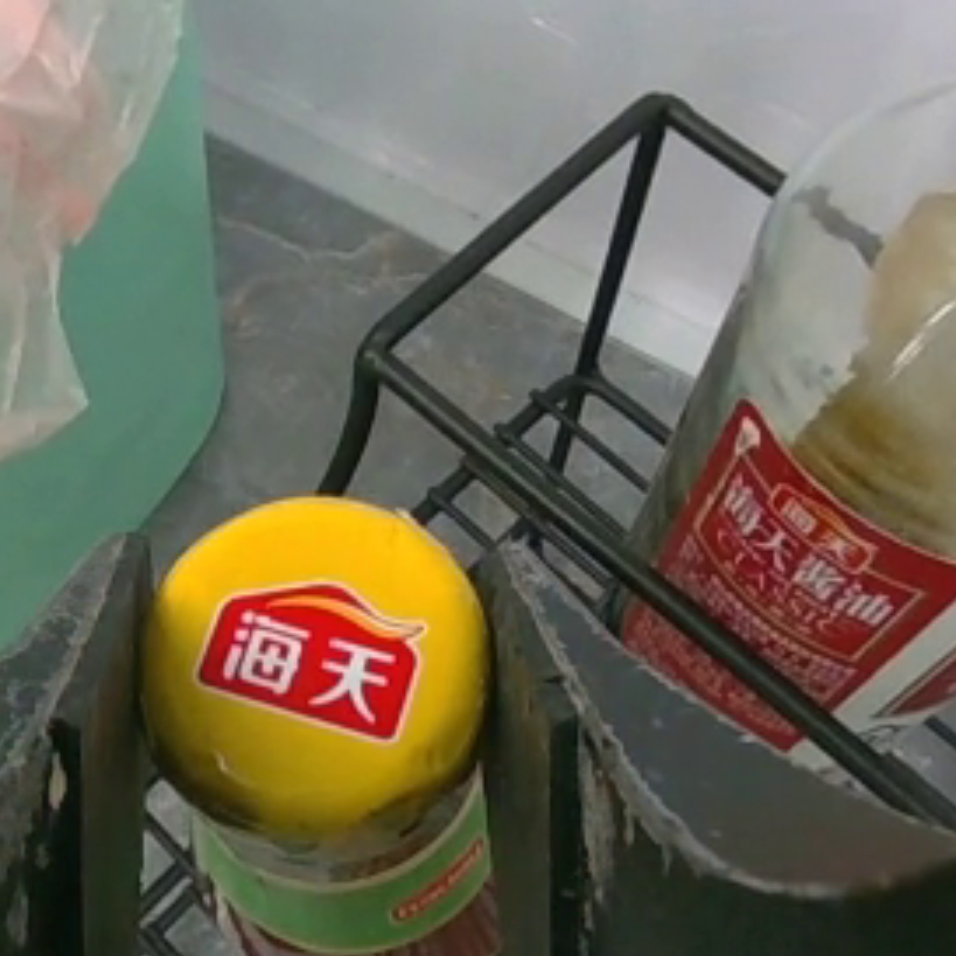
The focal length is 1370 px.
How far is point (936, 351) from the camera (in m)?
0.16
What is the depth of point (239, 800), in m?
0.12
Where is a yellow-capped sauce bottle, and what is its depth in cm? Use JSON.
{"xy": [316, 649], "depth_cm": 12.2}
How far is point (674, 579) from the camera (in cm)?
22.7
